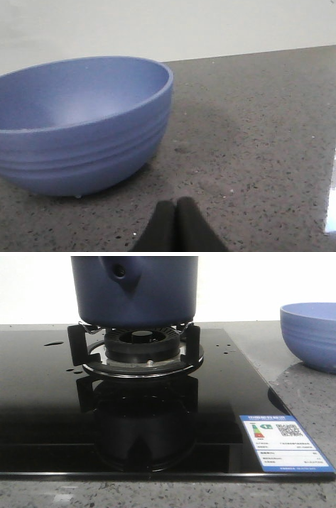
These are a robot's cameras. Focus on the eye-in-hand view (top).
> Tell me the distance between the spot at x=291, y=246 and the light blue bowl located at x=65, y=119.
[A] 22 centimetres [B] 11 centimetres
A
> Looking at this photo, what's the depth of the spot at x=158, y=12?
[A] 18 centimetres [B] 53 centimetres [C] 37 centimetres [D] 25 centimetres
B
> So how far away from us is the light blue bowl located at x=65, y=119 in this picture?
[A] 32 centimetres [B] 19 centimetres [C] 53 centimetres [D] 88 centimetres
A
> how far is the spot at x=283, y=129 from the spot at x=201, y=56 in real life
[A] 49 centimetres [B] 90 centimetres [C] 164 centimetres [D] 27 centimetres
D
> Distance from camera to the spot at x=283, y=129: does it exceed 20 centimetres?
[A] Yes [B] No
A
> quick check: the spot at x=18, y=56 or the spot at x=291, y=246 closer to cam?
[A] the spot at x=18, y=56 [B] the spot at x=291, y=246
B
